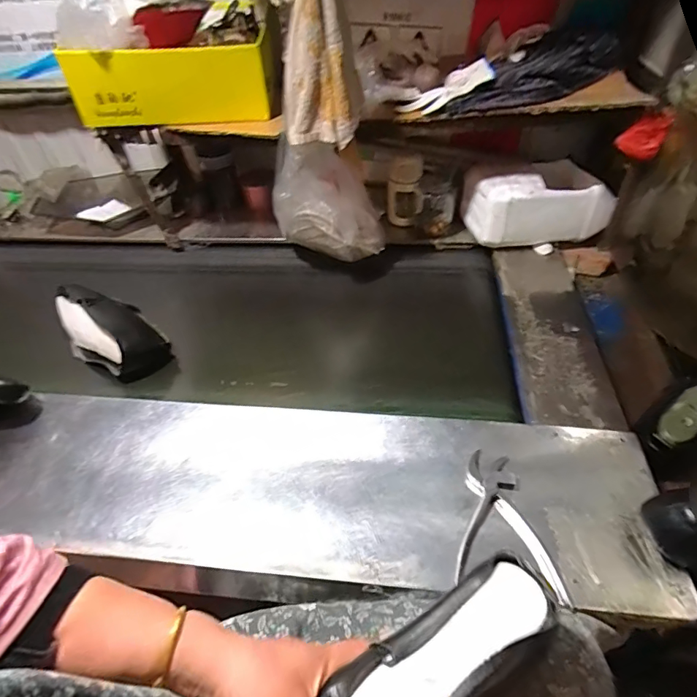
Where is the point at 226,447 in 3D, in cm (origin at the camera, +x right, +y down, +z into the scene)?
(-16.7, 13.6, 63.0)

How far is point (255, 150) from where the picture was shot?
103.9cm

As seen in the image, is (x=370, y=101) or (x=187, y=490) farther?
(x=370, y=101)

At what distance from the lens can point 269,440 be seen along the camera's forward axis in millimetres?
635

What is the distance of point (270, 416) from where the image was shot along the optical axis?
661 mm

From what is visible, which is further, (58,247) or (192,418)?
(58,247)

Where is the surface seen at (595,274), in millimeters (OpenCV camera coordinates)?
(519, -156, 967)

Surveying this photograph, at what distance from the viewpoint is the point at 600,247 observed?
0.973 metres

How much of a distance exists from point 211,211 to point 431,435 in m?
0.830

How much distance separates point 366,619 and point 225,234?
2.858ft

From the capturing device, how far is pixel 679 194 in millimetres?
738

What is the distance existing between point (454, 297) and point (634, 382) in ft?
1.086

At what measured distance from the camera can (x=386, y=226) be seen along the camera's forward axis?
3.685 feet

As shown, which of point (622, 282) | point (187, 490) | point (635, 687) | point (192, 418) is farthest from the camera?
point (622, 282)

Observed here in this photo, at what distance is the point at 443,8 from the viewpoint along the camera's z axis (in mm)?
915

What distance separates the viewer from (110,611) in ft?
1.106

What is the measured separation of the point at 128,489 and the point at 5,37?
104.4cm

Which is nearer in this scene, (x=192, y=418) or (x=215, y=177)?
(x=192, y=418)

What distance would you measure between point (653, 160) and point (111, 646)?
0.975 metres

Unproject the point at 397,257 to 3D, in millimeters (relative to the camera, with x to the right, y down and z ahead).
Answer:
(105, -193, 973)

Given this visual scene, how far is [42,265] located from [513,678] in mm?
1184

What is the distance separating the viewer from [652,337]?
82.9 cm

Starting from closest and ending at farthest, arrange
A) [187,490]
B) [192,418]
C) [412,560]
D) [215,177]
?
[412,560], [187,490], [192,418], [215,177]
